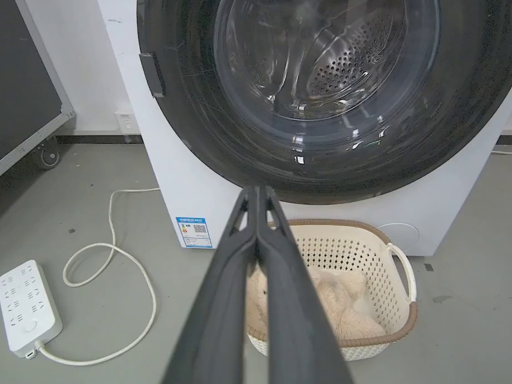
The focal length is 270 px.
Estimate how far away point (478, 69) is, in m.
0.337
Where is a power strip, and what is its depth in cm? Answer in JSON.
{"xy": [32, 320], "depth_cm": 56.9}
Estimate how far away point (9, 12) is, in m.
0.813
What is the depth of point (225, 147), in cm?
45.3
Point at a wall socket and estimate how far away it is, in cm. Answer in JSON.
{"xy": [123, 116], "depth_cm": 109.9}
